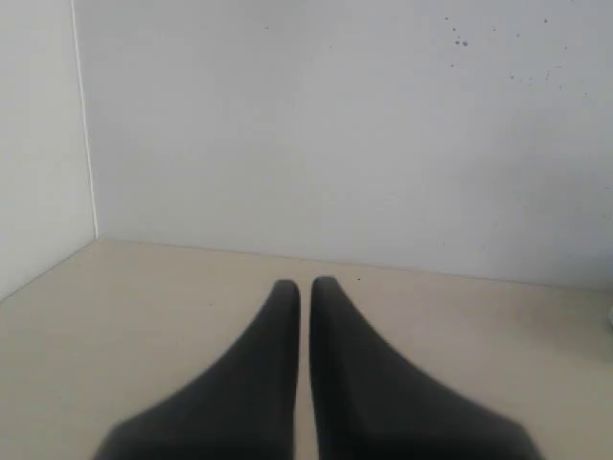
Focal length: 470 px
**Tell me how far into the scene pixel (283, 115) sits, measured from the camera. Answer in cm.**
Seen from the camera, pixel (283, 115) lies at a depth of 64.2 centimetres.

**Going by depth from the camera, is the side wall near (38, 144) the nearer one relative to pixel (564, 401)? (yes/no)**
No.

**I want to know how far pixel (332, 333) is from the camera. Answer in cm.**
Seen from the camera, pixel (332, 333) lies at a depth of 8.7 centimetres.

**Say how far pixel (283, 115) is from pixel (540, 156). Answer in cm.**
The vector from pixel (283, 115) to pixel (540, 156) has a length of 33.7 centimetres.

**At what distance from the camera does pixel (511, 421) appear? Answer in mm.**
The estimated depth of pixel (511, 421) from the camera is 410 millimetres.

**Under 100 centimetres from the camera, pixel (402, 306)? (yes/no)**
Yes.

